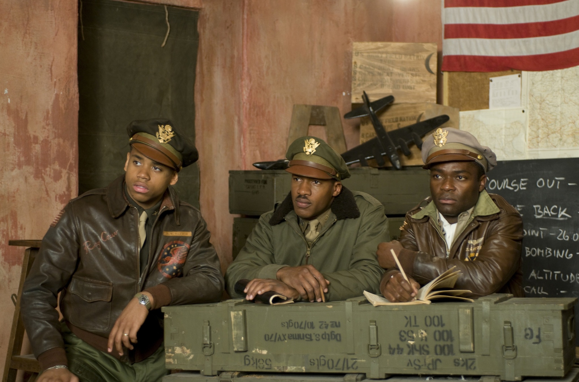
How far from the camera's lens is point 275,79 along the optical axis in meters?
5.82

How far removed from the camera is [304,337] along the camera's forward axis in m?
2.51

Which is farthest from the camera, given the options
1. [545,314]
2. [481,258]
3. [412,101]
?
[412,101]

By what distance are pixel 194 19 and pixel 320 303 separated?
3960mm

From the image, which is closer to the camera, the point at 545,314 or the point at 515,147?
the point at 545,314

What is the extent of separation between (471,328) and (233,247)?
3.18 meters

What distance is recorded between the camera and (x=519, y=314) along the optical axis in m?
2.29

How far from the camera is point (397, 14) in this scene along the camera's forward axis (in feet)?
21.2

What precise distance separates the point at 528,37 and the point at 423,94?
3.32 feet

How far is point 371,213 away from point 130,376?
1.56 m

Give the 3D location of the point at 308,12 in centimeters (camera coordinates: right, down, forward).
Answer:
(19, -178, 598)

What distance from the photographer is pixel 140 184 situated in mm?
3094

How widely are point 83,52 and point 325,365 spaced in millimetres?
3771

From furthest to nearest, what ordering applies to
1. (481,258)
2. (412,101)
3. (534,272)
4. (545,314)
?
(412,101) > (534,272) > (481,258) > (545,314)

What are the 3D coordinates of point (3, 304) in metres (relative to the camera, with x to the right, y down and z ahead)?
(-2.06, 0.82, 4.34)

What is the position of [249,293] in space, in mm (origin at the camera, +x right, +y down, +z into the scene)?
(-181, 464, 2723)

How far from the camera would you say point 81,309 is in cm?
304

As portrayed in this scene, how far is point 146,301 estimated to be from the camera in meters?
2.80

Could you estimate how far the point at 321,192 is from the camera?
3.36m

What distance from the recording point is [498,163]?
505 centimetres

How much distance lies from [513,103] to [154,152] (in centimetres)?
331

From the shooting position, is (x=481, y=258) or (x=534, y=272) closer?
(x=481, y=258)

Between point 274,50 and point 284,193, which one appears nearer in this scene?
point 284,193
